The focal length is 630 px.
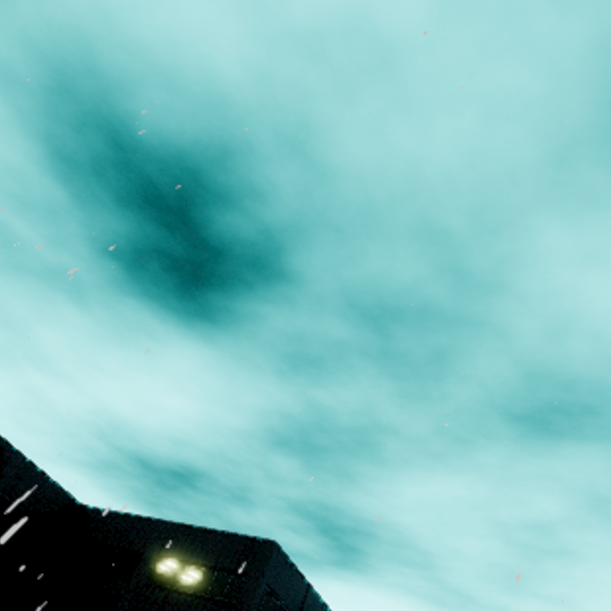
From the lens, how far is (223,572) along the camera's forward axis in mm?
43219

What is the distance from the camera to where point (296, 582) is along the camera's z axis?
1848 inches

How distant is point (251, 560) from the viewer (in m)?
43.1

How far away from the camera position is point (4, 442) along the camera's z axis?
44.8 meters

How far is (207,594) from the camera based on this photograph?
140ft

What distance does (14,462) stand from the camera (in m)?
45.3

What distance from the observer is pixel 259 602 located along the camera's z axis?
4254 cm
